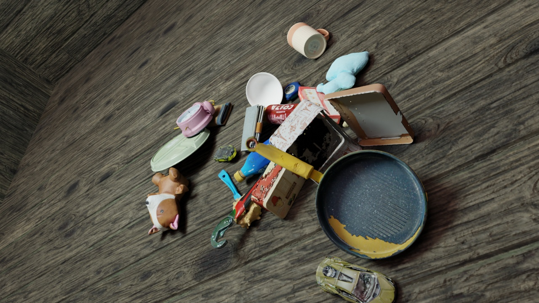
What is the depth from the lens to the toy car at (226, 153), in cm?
117.3
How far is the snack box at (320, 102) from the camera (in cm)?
98.7
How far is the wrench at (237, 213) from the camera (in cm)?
95.4
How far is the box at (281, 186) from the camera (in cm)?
92.8
